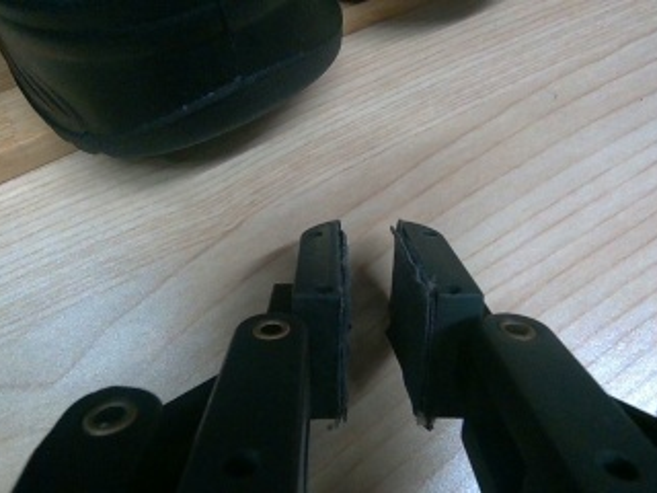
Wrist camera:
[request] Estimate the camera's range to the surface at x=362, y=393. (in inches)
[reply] 4.0in
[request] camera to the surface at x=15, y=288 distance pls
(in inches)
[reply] 4.4in
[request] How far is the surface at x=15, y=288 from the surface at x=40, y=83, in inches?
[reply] 2.0in
